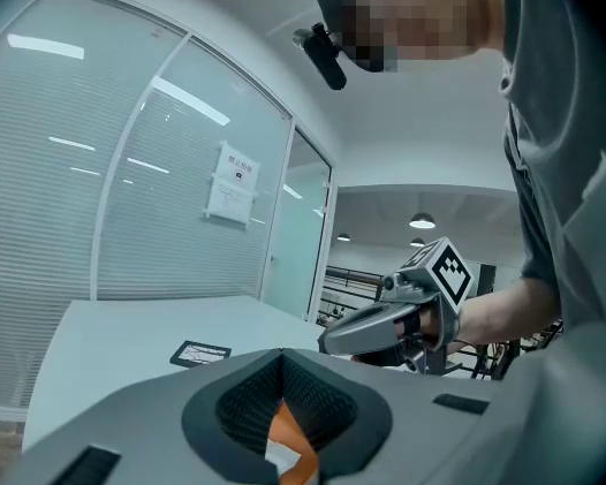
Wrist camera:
**I want to know how far the surface at <331, 136> is from the camera.**
2.13 metres

**I want to know how far the surface at <411, 180> is from the camera.**
1.90 metres

**I want to know how far the surface at <393, 230> is from the camera.**
4.79 metres

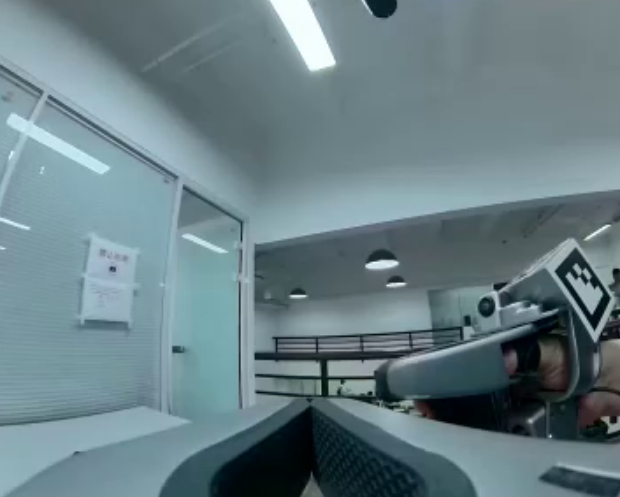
**I want to know how far the surface at <155, 132> is from the camera.**
1.74 metres

**I want to know how far the surface at <373, 178> is from the camera.**
2.55 metres

**I want to know how far the surface at <190, 165> is from the camera.**
2.07 metres

